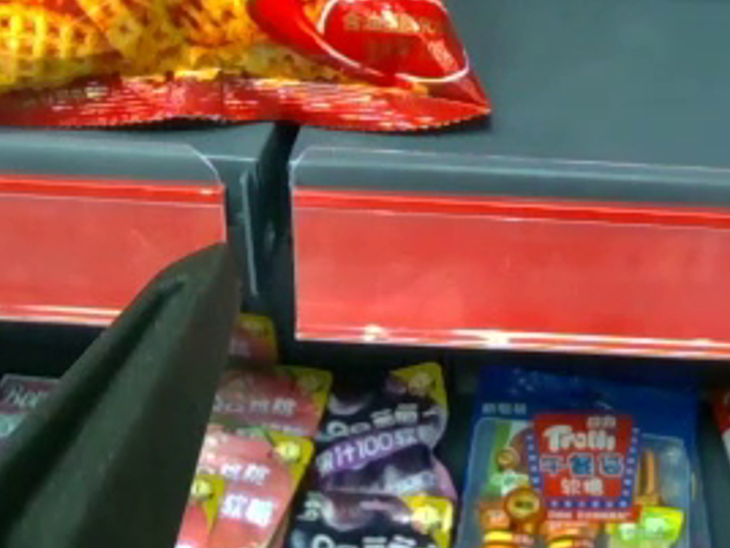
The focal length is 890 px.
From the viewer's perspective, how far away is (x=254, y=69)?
223 millimetres

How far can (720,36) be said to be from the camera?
0.249 meters

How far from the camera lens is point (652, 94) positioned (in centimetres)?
22.7

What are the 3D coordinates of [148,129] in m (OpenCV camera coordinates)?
(-0.051, -0.034, 0.232)

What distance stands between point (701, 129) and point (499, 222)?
0.058m

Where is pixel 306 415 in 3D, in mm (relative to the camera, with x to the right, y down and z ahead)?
(-36, 93, 589)

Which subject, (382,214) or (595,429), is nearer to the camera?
(382,214)

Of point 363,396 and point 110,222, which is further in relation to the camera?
point 363,396

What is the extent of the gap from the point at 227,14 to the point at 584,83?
9.0cm

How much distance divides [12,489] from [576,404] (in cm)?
49.3

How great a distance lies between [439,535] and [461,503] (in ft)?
0.083

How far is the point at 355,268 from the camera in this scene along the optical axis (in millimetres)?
210

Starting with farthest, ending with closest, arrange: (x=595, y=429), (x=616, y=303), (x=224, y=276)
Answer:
(x=595, y=429), (x=616, y=303), (x=224, y=276)

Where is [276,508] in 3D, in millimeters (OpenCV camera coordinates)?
(-50, 139, 536)

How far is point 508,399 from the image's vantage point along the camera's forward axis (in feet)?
1.823

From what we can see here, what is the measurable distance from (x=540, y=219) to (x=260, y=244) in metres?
0.068

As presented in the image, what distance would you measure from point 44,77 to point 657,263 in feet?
0.481

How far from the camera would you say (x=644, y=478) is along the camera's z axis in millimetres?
506

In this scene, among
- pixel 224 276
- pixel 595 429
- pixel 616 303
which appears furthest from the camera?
pixel 595 429

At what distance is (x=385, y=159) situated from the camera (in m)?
0.212

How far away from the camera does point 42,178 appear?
0.740 feet

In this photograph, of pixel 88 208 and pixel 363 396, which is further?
pixel 363 396

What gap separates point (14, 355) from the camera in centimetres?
67.9
